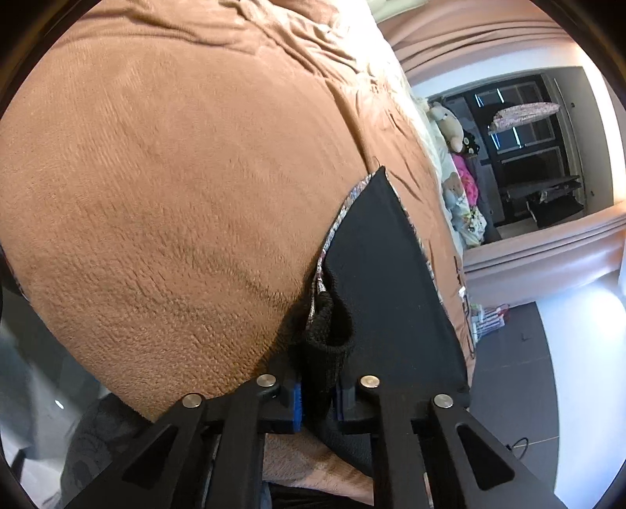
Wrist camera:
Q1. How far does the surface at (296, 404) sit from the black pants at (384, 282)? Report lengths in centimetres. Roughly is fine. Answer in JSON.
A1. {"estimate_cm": 17}

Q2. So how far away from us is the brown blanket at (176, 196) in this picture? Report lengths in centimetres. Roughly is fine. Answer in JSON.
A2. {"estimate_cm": 9}

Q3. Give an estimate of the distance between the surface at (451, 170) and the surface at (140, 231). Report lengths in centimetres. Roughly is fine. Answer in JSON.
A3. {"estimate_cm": 181}

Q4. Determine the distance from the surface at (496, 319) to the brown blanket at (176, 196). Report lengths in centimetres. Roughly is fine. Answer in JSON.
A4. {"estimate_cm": 225}

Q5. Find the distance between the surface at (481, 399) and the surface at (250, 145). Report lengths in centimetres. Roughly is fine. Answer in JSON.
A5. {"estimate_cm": 200}

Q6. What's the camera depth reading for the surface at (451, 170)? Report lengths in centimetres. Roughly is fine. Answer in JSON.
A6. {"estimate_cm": 139}

